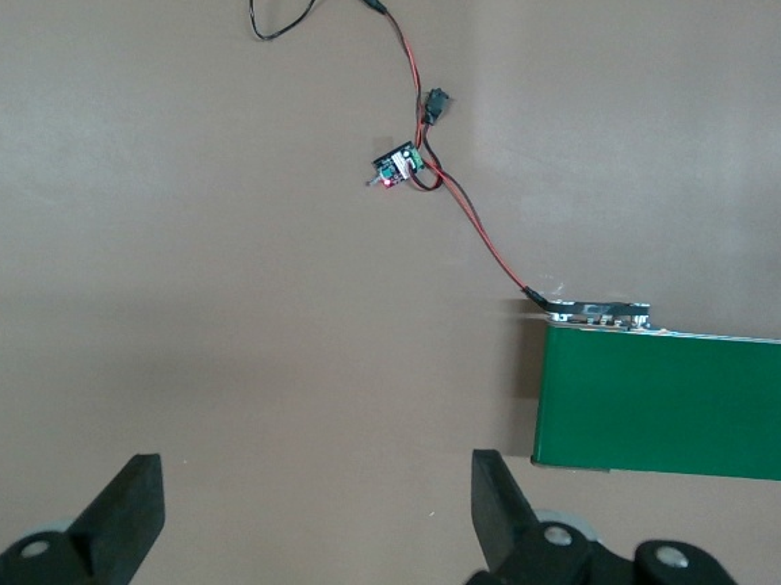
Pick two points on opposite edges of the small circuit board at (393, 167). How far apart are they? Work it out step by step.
Real span ≈ 5.6 cm
Endpoints: (373, 178), (418, 155)
Apparent span = √((418 − 373)² + (178 − 155)²) = 51 px
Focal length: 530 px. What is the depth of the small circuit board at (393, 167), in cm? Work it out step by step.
Depth = focal length × real span ÷ apparent span = 530 × 5.6 ÷ 51 = 58.2 cm
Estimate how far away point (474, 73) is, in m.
0.591
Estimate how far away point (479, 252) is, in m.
0.607
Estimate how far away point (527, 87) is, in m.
0.592
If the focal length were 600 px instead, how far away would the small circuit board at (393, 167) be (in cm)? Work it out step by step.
Depth = focal length × real span ÷ apparent span = 600 × 5.6 ÷ 51 = 65.9 cm
